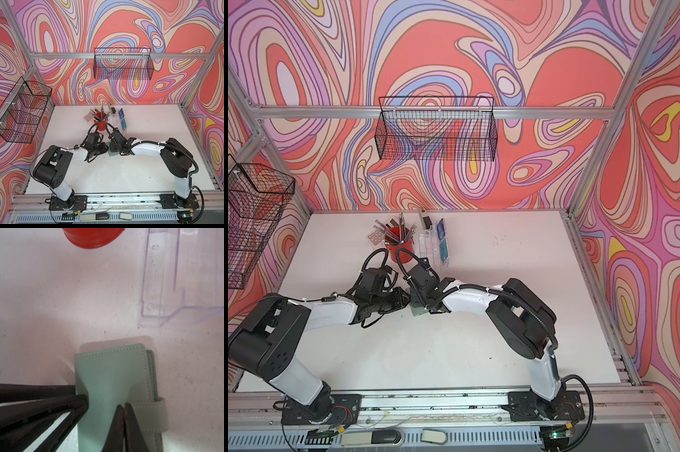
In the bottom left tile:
the red cup near (92, 237) L-R distance from jaws = Left 3.1 centimetres.
fingertips → the card holder near (111, 375) = 2.9 centimetres.
the red cup near (92, 237) offset from fingertips along pointing direction = 11.0 centimetres.
claw alignment to the strap near (150, 413) = Right 2.4 centimetres / down 0.8 centimetres.
